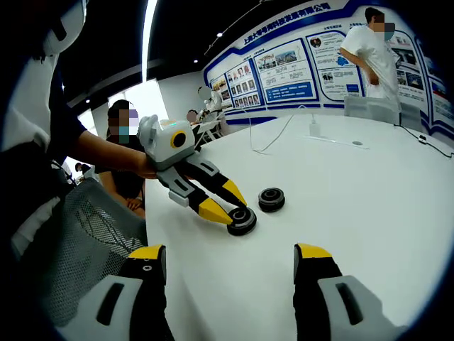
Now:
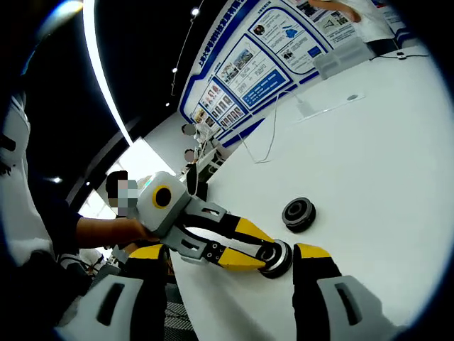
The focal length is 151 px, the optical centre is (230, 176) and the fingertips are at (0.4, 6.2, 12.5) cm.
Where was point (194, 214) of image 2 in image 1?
[192, 164]
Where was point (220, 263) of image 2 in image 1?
[199, 207]
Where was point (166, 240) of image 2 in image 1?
[162, 174]
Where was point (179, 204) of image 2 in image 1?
[187, 151]
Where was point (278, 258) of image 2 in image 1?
[245, 221]
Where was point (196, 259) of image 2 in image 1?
[181, 197]
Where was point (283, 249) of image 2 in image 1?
[251, 215]
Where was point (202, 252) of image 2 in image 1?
[189, 194]
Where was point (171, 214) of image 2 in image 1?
[178, 155]
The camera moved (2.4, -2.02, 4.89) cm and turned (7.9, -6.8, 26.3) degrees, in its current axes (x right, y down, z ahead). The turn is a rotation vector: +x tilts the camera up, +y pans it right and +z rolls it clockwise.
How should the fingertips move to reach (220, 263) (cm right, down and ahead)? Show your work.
Match in image 1: (199, 207)
Lens distortion: too large to triangulate
Depth by eye ≈ 13.4 cm
Right of the camera ≈ -1.0 cm
Down from the camera ≈ 8.9 cm
Offset = (right, down, depth) - fingertips = (-1.0, 8.9, 13.4) - (0.4, 6.2, 12.5) = (-1.4, 2.7, 0.9) cm
Between the fingers? no
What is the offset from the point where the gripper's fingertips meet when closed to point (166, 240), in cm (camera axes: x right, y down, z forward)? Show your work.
Match in image 1: (162, 174)
Lens distortion: too large to triangulate
Depth by eye ≈ 16.4 cm
Right of the camera ≈ -7.9 cm
Down from the camera ≈ 8.0 cm
Offset = (right, down, depth) - fingertips = (-7.9, 8.0, 16.4) - (0.4, 6.2, 12.5) = (-8.3, 1.8, 3.9) cm
Between the fingers? no
